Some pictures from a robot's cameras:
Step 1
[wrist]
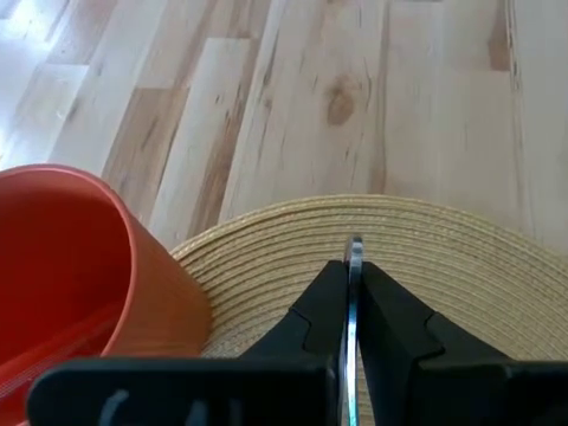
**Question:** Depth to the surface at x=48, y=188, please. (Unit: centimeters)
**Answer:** Approximately 14.5 centimetres.

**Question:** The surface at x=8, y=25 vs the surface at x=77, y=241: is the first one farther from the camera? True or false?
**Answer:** true

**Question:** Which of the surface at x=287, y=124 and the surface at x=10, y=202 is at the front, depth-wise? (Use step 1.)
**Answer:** Pretty sure it's the surface at x=10, y=202.

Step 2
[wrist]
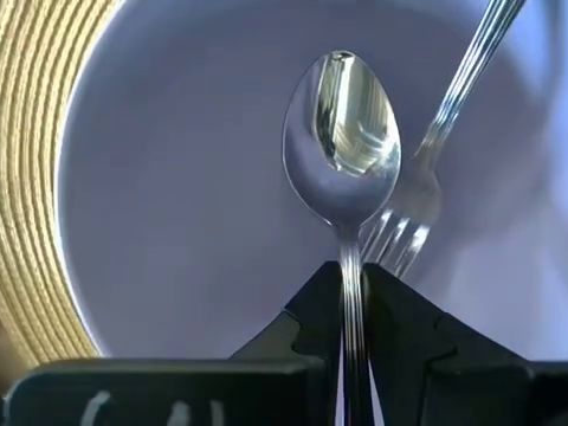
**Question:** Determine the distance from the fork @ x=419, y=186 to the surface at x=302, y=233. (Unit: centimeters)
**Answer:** That's roughly 5.2 centimetres.

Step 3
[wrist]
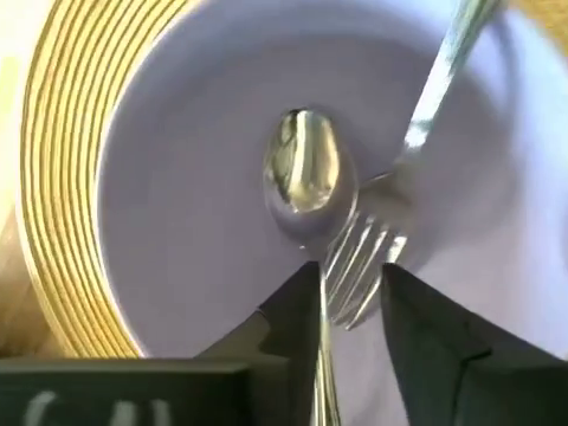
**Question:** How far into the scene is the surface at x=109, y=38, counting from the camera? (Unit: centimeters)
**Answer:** 19.9 centimetres from the camera.

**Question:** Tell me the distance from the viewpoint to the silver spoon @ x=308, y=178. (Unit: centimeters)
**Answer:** About 15.0 centimetres from the camera.

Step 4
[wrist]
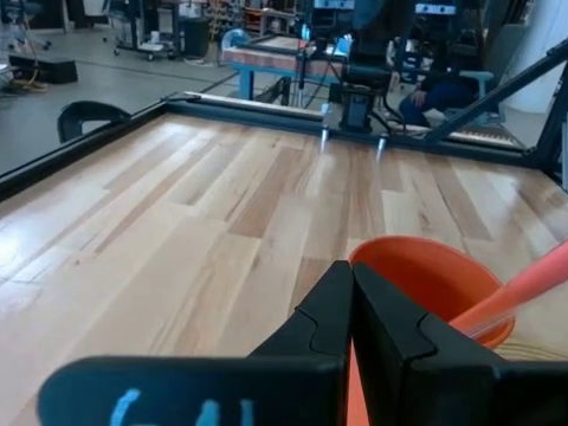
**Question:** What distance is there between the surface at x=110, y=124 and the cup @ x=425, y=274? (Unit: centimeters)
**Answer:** Best guess: 57.8 centimetres.

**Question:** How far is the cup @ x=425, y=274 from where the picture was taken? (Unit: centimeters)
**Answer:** Roughly 22.4 centimetres from the viewpoint.

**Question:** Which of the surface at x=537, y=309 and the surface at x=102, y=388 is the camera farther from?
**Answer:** The surface at x=537, y=309 is more distant.

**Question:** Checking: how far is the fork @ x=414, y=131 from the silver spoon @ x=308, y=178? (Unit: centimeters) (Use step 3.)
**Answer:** It's about 4.5 centimetres.

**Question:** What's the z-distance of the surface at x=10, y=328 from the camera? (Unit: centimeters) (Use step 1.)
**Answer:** The camera is 15.9 centimetres from the surface at x=10, y=328.

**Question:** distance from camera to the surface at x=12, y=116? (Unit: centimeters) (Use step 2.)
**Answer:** Maybe 19.0 centimetres.

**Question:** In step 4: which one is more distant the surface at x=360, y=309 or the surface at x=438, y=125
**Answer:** the surface at x=438, y=125

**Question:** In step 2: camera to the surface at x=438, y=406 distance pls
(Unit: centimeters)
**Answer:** 5.3 centimetres or so.

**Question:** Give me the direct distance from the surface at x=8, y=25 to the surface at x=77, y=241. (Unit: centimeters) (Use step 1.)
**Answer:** I get 29.0 centimetres.

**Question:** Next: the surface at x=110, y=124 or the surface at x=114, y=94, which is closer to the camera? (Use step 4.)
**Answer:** The nearer one is the surface at x=110, y=124.

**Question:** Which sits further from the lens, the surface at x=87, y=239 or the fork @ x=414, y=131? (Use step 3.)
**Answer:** My answer is the surface at x=87, y=239.

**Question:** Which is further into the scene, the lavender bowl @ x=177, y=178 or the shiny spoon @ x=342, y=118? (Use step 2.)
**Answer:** Probably the lavender bowl.

